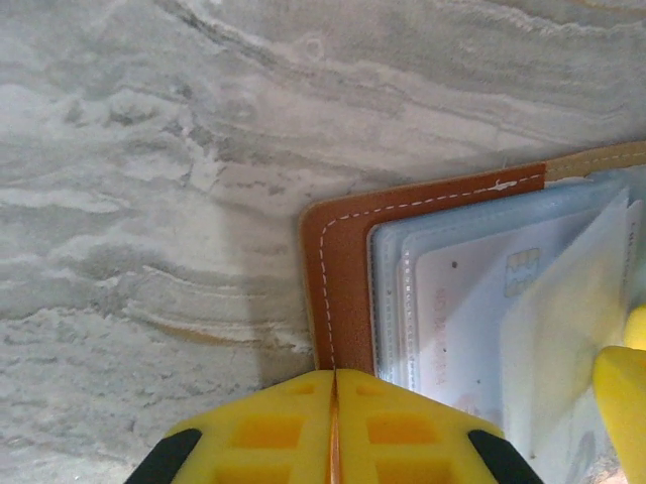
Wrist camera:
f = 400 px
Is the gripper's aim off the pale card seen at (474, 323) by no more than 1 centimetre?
no
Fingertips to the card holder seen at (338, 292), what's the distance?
~2.6 centimetres
